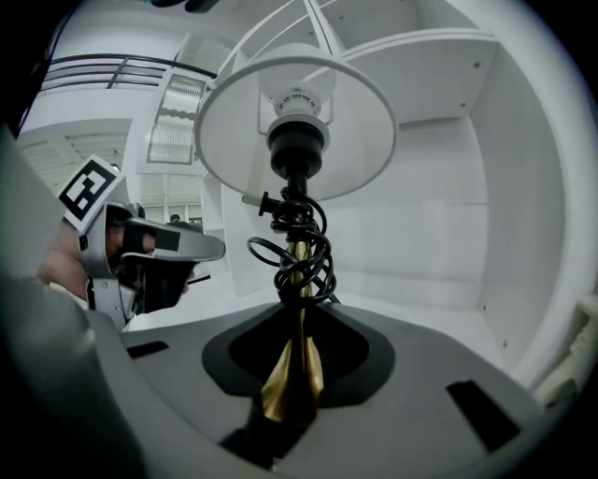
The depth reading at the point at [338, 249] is 17.9 inches.
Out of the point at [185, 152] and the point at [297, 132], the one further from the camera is the point at [185, 152].
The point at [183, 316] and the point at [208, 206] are 18.8 inches apart.
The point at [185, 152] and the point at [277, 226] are 28.9 inches apart.
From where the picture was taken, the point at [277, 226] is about 4.1 inches away.
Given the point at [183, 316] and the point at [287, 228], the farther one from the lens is the point at [183, 316].
